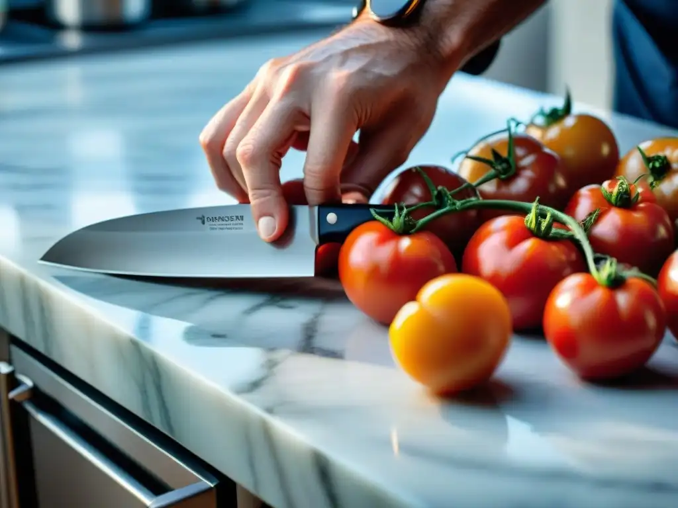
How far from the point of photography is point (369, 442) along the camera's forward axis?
637mm

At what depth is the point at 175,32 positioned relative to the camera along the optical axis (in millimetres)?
2107

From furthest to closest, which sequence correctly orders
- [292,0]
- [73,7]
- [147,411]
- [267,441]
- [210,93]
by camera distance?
[292,0] > [73,7] > [210,93] > [147,411] > [267,441]

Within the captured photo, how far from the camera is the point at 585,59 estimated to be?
2.99m

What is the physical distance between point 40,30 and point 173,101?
2.11 ft

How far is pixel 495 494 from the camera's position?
0.59 m

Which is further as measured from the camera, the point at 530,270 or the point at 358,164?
the point at 358,164

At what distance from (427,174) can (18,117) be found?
2.73 ft

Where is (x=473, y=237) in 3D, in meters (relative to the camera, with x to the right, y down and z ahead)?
(0.11, -0.01, 0.82)

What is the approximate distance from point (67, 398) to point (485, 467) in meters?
0.46

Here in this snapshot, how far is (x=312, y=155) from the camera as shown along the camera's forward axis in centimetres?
91

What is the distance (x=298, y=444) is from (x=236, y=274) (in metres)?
0.27

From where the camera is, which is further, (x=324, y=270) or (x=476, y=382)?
(x=324, y=270)

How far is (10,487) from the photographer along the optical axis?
40.3 inches

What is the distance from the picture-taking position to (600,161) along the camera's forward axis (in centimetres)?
102

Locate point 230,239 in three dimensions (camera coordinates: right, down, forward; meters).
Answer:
(-0.10, -0.01, 0.90)

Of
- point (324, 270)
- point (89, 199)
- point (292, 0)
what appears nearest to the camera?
point (324, 270)

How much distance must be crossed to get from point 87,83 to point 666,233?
121cm

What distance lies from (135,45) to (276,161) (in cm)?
122

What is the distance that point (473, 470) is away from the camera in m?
0.61

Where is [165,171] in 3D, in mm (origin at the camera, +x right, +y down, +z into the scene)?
(-226, -107, 1273)

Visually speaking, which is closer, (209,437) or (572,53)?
(209,437)

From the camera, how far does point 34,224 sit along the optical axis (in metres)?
1.06
